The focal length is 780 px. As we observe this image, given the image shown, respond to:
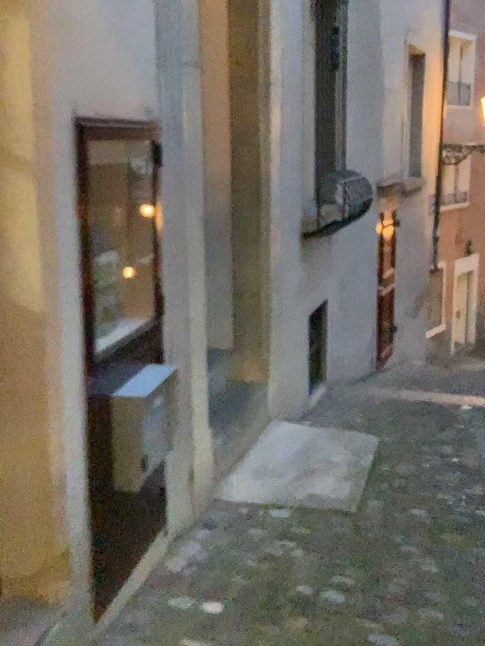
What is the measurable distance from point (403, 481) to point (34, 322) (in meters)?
2.44

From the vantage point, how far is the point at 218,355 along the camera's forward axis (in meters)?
4.22

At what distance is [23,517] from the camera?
2177 mm

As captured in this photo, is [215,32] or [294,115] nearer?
[215,32]

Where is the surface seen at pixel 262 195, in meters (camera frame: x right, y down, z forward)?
(0.11, -0.73, 4.45)

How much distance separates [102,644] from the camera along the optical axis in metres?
2.38

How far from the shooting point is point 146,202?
2.79 meters

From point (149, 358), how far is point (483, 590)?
4.79ft

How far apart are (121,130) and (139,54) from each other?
30 cm

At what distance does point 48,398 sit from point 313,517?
166 cm

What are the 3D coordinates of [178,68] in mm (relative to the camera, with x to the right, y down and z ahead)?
(-238, -952, 2887)

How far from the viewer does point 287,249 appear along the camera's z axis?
4.84m

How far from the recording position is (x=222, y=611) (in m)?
2.60

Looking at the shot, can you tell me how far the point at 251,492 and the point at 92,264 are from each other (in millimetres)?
1567

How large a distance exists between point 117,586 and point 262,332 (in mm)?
2391

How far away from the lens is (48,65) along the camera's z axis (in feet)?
6.30

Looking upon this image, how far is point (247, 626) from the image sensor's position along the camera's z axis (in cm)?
251

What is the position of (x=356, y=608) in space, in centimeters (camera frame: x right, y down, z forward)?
(38, 96, 265)

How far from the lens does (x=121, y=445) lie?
245 centimetres
